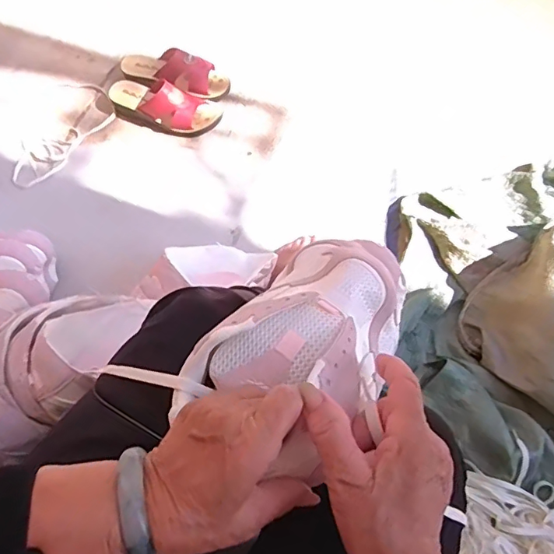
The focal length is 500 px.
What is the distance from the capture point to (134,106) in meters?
0.989

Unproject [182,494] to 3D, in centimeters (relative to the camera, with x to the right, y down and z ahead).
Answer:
(-4.9, 11.3, 25.8)

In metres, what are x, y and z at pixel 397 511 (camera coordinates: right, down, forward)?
(0.062, 0.120, 0.254)

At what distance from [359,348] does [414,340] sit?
1.567 feet

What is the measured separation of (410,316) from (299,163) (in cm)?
37.3

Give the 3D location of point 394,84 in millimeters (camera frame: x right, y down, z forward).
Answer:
(247, -407, 1048)

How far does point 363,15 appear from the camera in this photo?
1127 millimetres

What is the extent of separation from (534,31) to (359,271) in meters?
1.069

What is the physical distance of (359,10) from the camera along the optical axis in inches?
44.69

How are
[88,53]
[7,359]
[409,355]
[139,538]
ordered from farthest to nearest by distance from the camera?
[88,53] > [409,355] > [7,359] > [139,538]

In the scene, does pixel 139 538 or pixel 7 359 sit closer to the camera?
pixel 139 538

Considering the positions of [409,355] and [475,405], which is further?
[409,355]

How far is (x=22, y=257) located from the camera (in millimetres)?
771

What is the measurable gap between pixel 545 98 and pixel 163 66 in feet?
2.630

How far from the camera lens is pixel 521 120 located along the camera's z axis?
3.339 feet

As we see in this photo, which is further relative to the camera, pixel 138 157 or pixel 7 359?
pixel 138 157

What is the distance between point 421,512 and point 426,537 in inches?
0.46

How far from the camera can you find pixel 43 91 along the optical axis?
1.042m

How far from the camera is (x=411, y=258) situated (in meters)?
0.862

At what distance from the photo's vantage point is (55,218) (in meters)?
0.917

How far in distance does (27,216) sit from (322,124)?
1.941 feet

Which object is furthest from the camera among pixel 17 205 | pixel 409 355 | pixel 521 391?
pixel 17 205

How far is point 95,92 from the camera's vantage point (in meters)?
1.033
